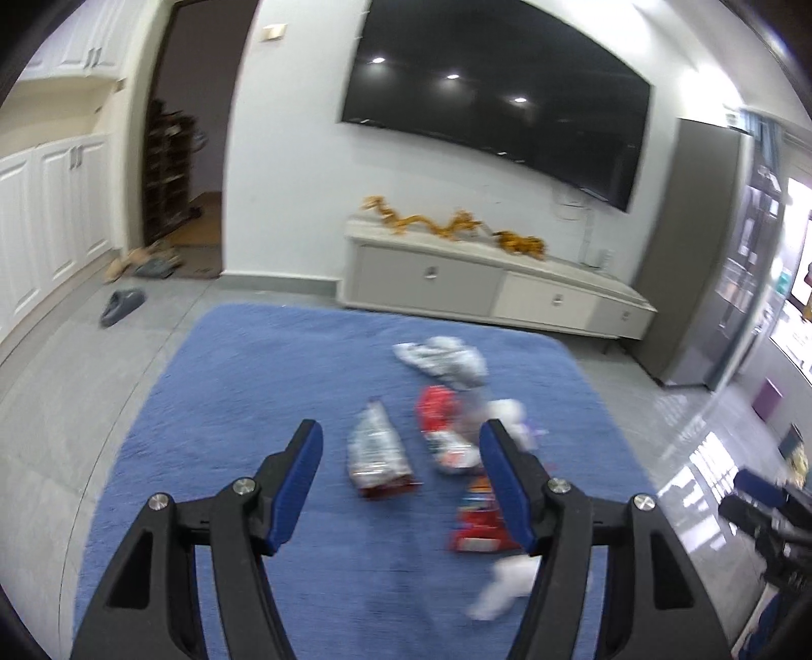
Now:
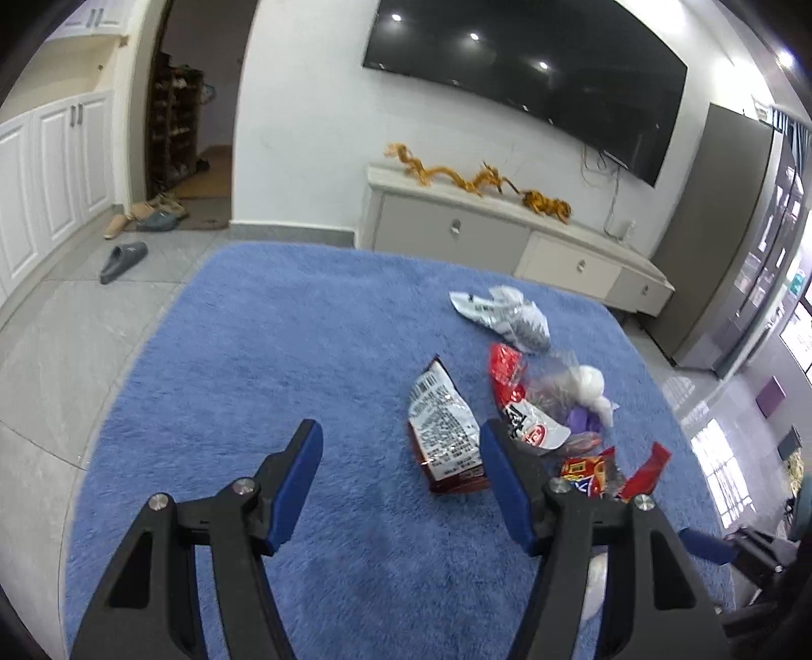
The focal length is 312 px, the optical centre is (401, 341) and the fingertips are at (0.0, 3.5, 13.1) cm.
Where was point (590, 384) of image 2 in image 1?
[508, 414]
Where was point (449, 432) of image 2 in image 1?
[382, 456]
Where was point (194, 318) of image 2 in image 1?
[189, 369]
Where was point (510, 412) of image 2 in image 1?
[434, 439]
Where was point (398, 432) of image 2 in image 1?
[345, 455]
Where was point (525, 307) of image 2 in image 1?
[462, 351]
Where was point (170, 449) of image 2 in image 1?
[172, 464]
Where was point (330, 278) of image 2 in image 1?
[300, 335]
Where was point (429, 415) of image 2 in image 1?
[367, 442]
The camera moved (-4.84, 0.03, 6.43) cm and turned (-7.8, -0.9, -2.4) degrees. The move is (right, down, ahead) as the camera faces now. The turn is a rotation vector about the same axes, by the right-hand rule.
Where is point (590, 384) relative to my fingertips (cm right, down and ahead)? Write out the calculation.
Same point in image 1: (508, 414)
Lens distortion: too large to triangulate
Estimated depth ~ 20.4 cm
Right of the camera ~ 14.4 cm
Down from the camera ~ 3.2 cm
Offset = (right, down, depth) - fingertips = (14.4, 3.2, 20.4) - (0.0, 3.5, 13.1) = (14.4, -0.3, 7.3) cm
Between the fingers? no
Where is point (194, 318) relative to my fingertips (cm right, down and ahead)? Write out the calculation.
Same point in image 1: (189, 369)
Lens distortion: too large to triangulate
Estimated depth ~ 23.9 cm
Right of the camera ~ -18.9 cm
Down from the camera ~ -2.2 cm
Offset = (right, down, depth) - fingertips = (-18.9, -2.2, 23.9) - (0.0, 3.5, 13.1) = (-18.9, -5.7, 10.8) cm
Between the fingers? no
